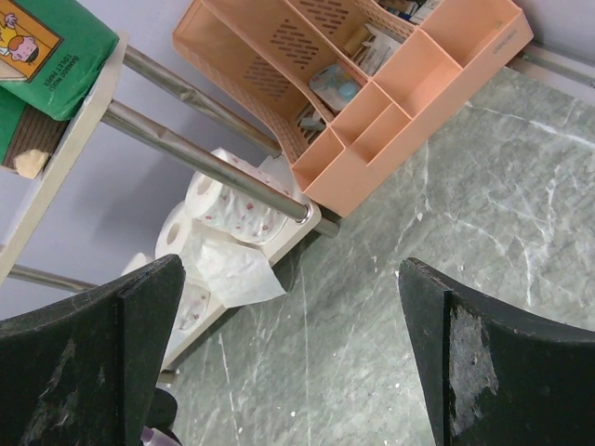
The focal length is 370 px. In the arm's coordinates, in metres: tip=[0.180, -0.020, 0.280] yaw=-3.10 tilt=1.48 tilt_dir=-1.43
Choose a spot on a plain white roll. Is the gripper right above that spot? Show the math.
Plain white roll: pixel (221, 208)
Going straight down, the gripper lands at: (530, 357)
Error right in the picture ≈ -0.255 m
Error up in the picture ≈ 0.195 m
Picture right, in the arm's axes = (cos(yaw), sin(yaw)) = (cos(-3.10), sin(-3.10)) = (-0.999, -0.042)
Picture up, in the arm's axes = (-sin(yaw), cos(yaw)) = (0.042, -0.999)
Move = error right × picture right + error up × picture up = -0.255 × (-0.999, -0.042) + 0.195 × (0.042, -0.999) = (0.263, -0.184) m
New position = tip + move = (0.180, -0.020) + (0.263, -0.184) = (0.443, -0.204) m
Distance to move = √(0.263² + (-0.184)²) = 0.321 m
Lined up (within 0.02 m)? 0.321 ≥ 0.02, so no
